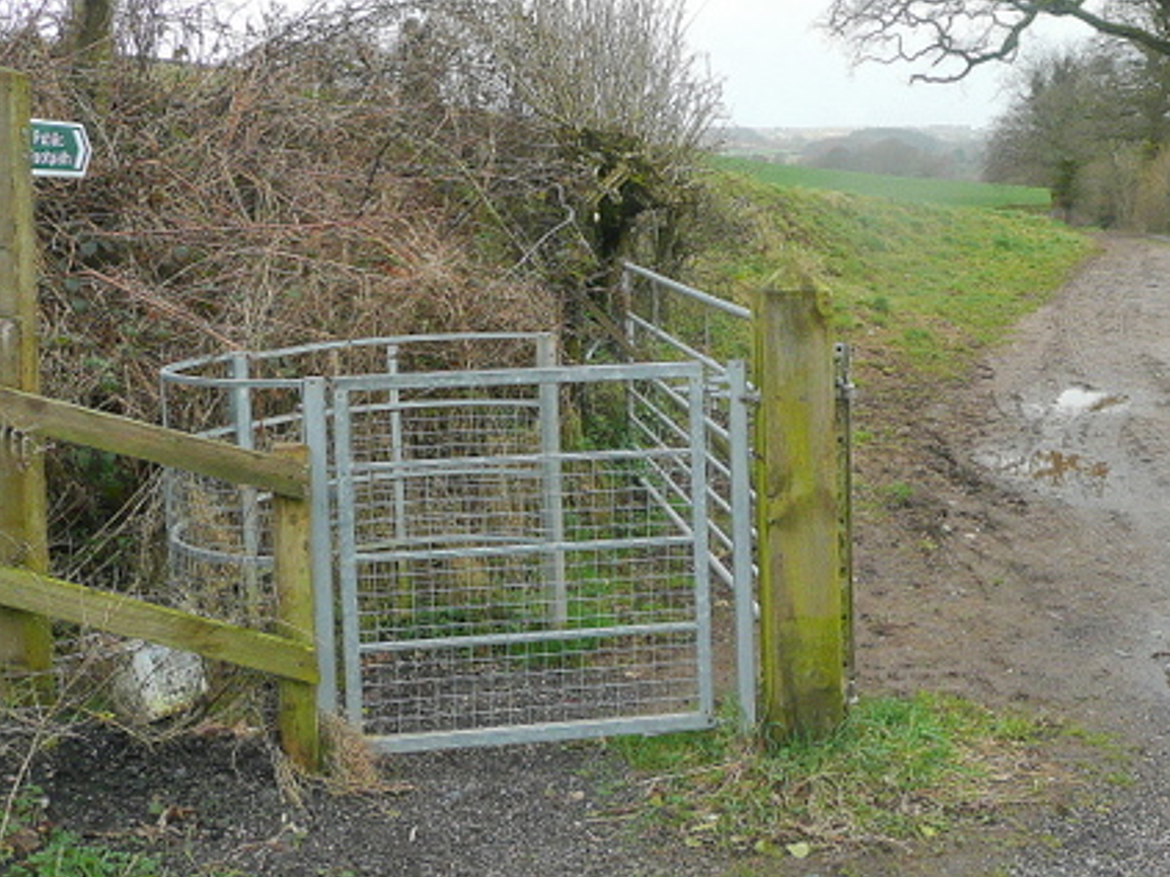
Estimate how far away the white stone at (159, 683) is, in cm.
456.2
